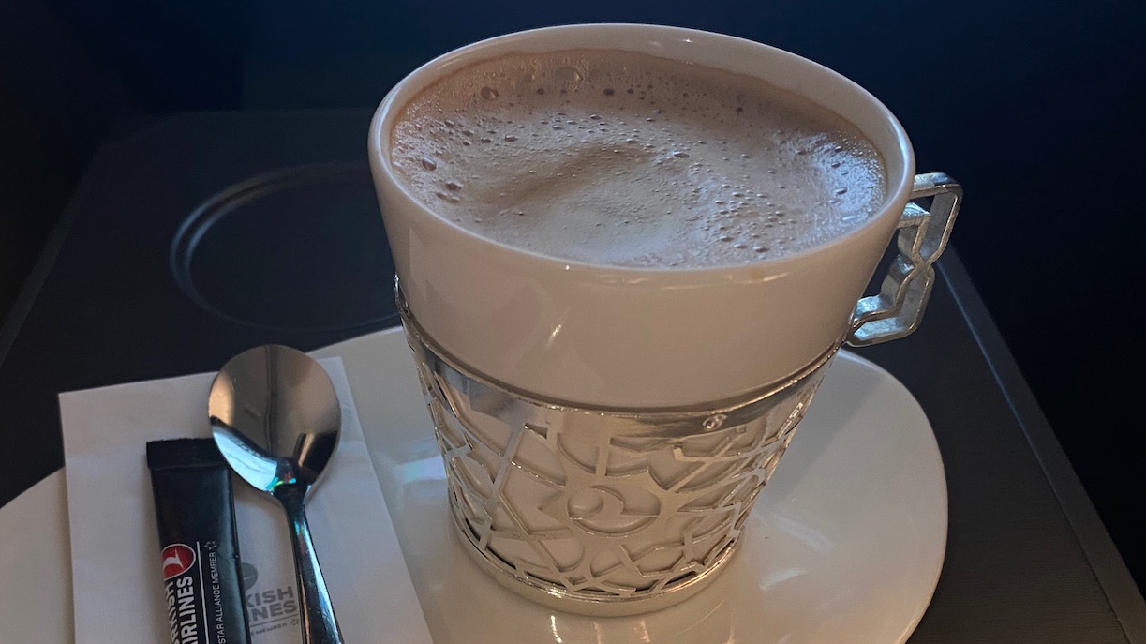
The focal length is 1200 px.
Query: Which is the more distant of the black sugar packet and the white ceramic coffee cup?
A) the white ceramic coffee cup B) the black sugar packet
Result: B)
Query: How much distance separates the camera from the silver filigree cup holder?
A) 204 mm B) 298 mm
Result: A)
Query: Wider than 140 mm? I mean the silver filigree cup holder.
A) Yes B) No
Result: B)
Query: How wide do my fingers need to spread to hold the white ceramic coffee cup?
A) 196 mm B) 122 mm C) 47 mm D) 76 mm
Result: D)
Query: Quick check: how far is the silver filigree cup holder at (638, 462) from the white ceramic coffee cup at (635, 303)?
A) 39 mm B) 164 mm C) 80 mm D) 338 mm
Result: A)
